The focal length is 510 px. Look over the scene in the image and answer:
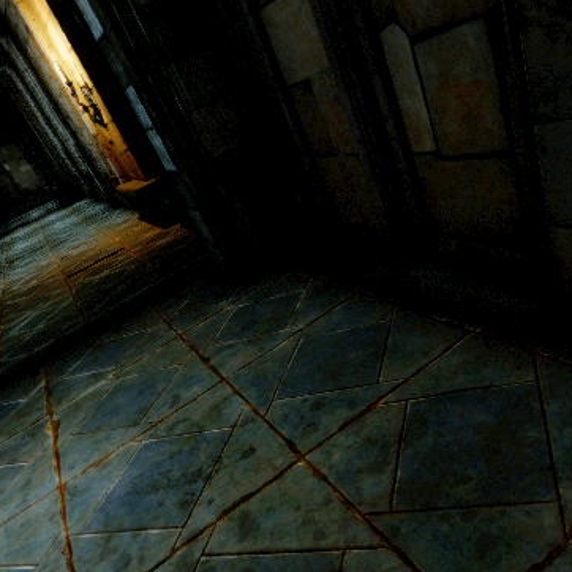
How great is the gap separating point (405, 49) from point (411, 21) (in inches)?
4.6

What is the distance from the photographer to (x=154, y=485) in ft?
7.08

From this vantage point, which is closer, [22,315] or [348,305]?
[348,305]

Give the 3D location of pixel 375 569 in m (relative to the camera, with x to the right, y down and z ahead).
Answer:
(0.26, 0.83, 1.34)

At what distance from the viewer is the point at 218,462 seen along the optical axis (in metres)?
2.11

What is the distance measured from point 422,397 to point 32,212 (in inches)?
1253

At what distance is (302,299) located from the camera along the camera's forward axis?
3.27 metres

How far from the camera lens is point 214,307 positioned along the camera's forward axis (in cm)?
381

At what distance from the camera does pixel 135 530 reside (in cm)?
195

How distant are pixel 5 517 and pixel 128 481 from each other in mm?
690

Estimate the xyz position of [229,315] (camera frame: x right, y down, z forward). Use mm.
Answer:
(-372, 231, 3545)

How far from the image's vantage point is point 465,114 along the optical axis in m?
2.07

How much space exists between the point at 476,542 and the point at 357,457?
0.58 meters

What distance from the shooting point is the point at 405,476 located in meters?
1.60

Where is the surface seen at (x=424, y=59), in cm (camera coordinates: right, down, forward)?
(56, -88, 213)

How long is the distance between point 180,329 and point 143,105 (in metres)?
1.46

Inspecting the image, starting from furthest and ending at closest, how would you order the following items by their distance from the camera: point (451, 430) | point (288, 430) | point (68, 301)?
1. point (68, 301)
2. point (288, 430)
3. point (451, 430)

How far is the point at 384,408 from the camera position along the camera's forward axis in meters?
1.97

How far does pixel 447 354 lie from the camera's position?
6.92ft

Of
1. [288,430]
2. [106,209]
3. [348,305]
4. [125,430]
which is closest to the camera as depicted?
[288,430]

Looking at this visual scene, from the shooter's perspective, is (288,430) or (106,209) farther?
(106,209)

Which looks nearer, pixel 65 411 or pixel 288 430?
pixel 288 430

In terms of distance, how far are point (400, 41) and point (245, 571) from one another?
211 cm
